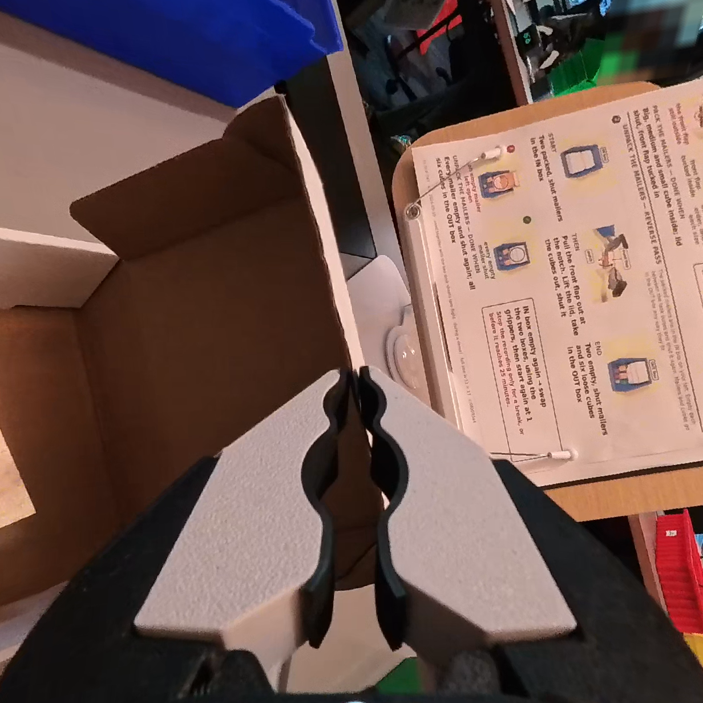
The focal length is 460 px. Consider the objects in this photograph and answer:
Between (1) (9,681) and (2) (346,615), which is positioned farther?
(2) (346,615)

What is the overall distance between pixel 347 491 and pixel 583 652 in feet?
0.364

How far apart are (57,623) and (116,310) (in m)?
0.194

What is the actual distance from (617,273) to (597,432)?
0.126 meters

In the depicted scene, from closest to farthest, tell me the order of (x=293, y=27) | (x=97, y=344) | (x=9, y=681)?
(x=9, y=681) → (x=97, y=344) → (x=293, y=27)

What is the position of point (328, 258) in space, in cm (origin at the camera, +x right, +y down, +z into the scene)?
(-0.7, -2.9, 15.5)

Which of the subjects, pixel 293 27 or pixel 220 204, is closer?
pixel 220 204

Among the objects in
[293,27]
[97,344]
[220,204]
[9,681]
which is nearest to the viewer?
[9,681]

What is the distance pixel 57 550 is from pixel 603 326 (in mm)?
388

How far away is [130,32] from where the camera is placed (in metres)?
0.311

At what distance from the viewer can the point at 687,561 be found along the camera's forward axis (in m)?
1.362

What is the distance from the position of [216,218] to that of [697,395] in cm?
36.1

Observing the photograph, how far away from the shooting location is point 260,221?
7.65 inches

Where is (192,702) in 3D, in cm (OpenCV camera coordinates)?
(-1.8, 4.0, 4.7)

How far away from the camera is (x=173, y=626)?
0.059 meters

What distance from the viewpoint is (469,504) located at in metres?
0.081

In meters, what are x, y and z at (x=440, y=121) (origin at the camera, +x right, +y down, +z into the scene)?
(0.376, -0.936, 2.066)

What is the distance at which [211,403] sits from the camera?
7.84 inches

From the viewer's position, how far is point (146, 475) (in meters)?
0.216

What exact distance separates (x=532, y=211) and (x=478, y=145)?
0.073 m

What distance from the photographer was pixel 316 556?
2.76 inches

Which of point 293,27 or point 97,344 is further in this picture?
point 293,27

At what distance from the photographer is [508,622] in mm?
60
